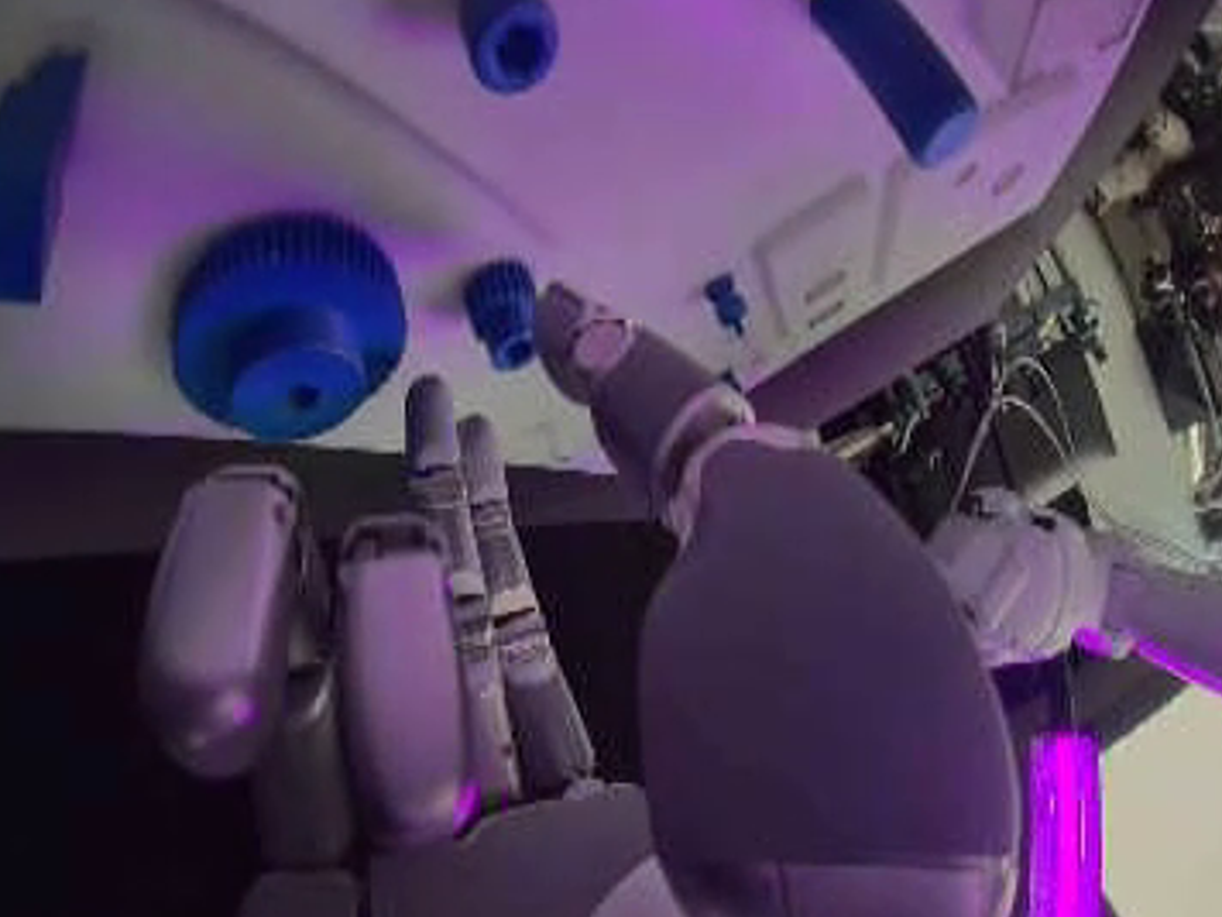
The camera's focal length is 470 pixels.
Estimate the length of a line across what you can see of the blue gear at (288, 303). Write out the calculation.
Real span ≈ 4.7 cm
Endpoints: (288, 214), (288, 437)
Apparent span = 437 - 214 = 223 px
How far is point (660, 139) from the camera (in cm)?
10.5
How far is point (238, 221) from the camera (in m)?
0.07
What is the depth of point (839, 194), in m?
0.15
